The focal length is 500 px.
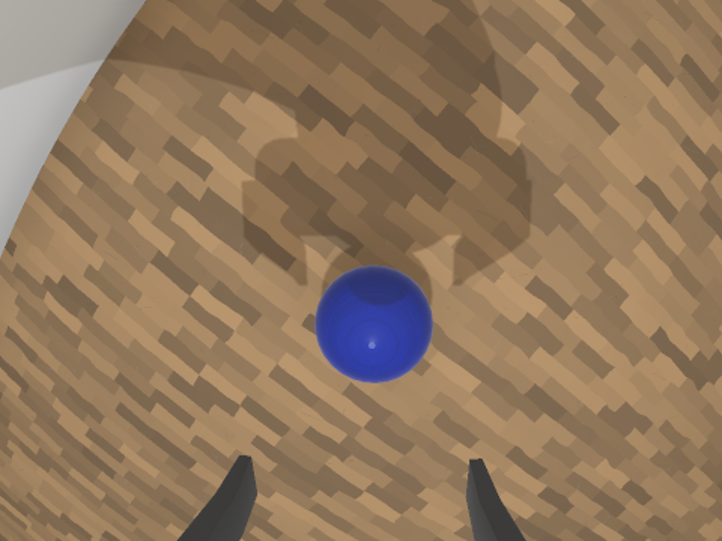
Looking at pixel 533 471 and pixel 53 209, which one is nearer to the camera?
pixel 53 209

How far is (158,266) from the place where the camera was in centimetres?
31.0

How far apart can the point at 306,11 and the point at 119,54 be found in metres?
0.126

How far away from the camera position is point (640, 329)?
0.990 ft

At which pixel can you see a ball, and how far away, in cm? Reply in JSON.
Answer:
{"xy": [373, 323], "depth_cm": 24.3}

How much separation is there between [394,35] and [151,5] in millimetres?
159

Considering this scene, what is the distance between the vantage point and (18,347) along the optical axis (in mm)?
332

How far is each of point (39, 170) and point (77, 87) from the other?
0.068 meters

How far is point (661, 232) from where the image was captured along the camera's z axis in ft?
0.939

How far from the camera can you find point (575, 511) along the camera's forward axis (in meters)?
0.337

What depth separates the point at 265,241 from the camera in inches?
11.90

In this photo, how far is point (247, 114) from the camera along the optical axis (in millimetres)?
286

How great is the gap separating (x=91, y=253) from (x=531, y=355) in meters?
0.305

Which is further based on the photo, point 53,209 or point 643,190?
point 53,209

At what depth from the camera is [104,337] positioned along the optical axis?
1.064 ft

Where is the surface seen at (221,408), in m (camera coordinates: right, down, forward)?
(-0.097, 0.095, 0.330)

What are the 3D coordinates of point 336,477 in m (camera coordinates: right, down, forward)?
(-0.019, 0.148, 0.338)
